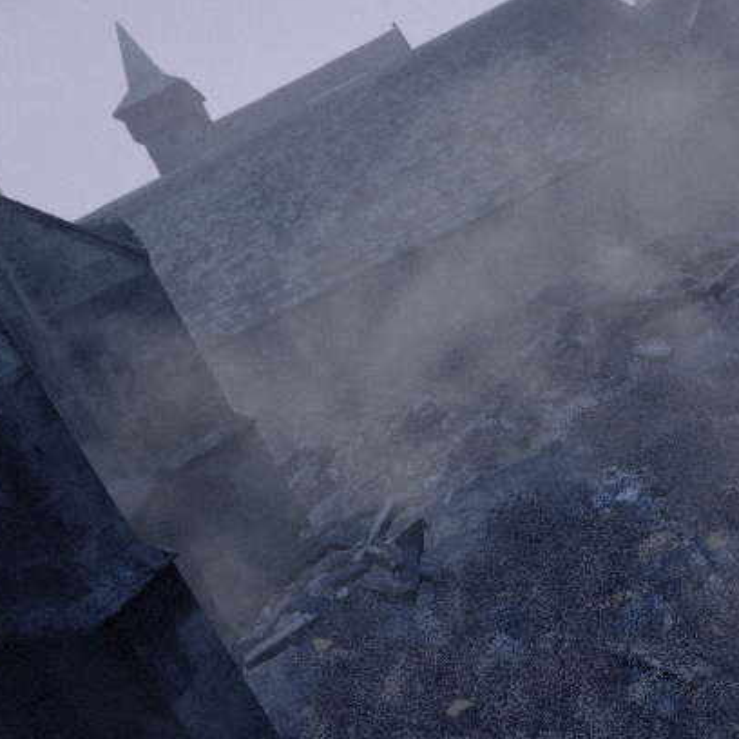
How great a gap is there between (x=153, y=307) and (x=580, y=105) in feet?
49.3

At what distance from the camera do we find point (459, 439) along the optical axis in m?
9.53

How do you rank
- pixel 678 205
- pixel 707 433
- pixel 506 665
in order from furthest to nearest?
pixel 678 205 > pixel 707 433 > pixel 506 665

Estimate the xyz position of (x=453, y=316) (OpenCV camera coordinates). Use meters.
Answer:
(2.55, -1.65, 17.06)

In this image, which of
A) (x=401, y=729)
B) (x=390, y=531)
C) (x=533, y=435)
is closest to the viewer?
(x=401, y=729)

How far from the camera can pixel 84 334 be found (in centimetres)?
722

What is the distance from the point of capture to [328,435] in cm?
1268

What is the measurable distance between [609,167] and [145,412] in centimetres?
1436

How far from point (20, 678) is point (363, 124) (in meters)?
18.9

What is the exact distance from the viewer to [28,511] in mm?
4280

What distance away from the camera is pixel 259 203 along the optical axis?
1970cm

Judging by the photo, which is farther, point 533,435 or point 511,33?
point 511,33

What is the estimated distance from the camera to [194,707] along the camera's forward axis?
15.3 ft

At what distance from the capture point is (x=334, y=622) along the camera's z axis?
6.25 meters

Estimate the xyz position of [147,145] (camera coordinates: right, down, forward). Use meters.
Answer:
(-12.29, -12.61, 32.53)

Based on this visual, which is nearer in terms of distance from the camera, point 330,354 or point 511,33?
point 330,354

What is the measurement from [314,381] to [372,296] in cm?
311

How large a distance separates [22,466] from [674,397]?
6.82m

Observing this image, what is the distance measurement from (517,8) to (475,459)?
19.0 metres

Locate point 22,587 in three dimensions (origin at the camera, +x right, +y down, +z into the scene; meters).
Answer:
(-2.62, 1.64, 4.74)

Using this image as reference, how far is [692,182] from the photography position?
52.5ft

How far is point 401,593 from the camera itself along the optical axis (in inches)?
257

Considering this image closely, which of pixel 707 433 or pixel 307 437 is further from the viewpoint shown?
pixel 307 437
